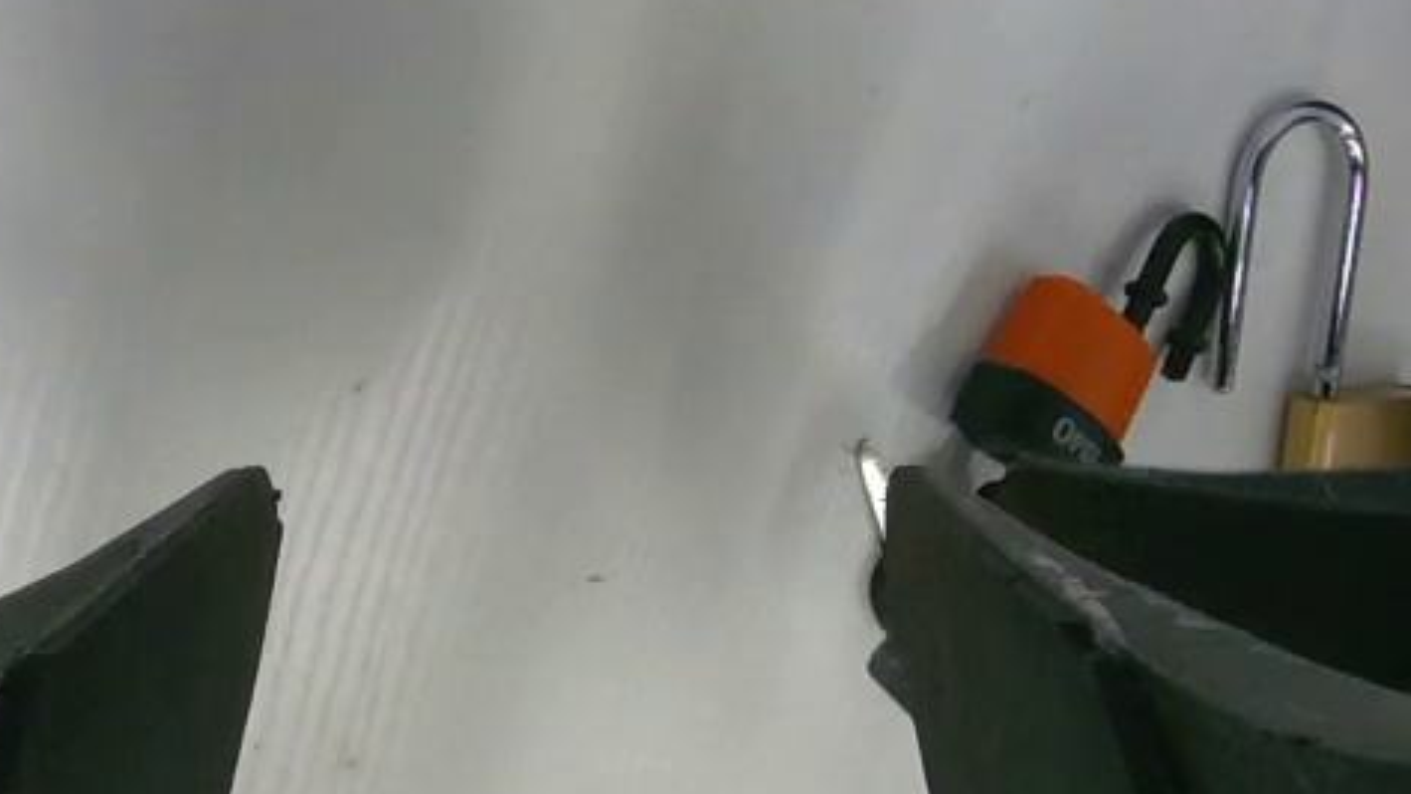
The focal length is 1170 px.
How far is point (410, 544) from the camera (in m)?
0.230
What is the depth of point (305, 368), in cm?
21.4
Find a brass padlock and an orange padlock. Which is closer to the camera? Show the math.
Brass padlock: pixel (1382, 425), depth: about 33.1 cm
Orange padlock: pixel (1057, 386), depth: about 26.6 cm
Depths: 26.6 < 33.1
Closer to the camera: orange padlock
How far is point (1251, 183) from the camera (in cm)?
30.5
